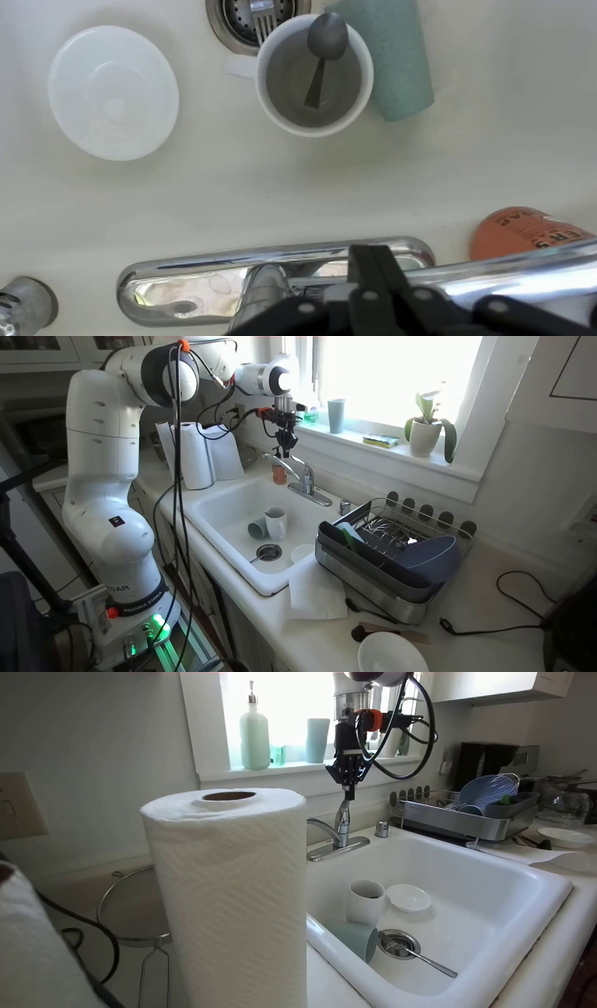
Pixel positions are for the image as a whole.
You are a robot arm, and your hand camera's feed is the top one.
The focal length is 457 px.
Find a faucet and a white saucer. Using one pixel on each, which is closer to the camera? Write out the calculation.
Faucet: pixel (535, 278), depth ≈ 22.5 cm
White saucer: pixel (114, 94), depth ≈ 49.9 cm
Compare the depths: 22.5 < 49.9
Closer: faucet
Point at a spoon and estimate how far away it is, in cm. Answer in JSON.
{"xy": [326, 38], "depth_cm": 37.8}
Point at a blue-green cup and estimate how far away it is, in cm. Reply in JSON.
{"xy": [395, 59], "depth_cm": 44.2}
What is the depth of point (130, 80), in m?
0.496
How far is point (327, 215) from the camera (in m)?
0.375
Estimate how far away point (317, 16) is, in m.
0.364
